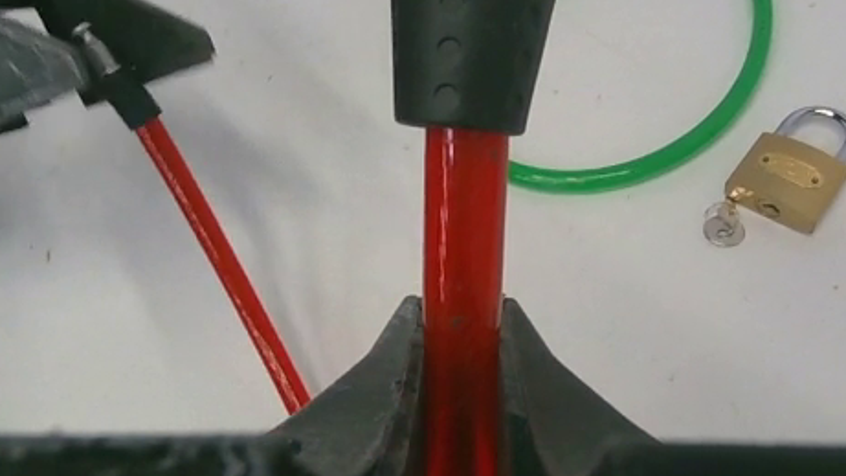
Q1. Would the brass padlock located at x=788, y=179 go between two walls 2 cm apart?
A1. No

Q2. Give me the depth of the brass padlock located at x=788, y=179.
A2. Somewhere near 35.5 cm.

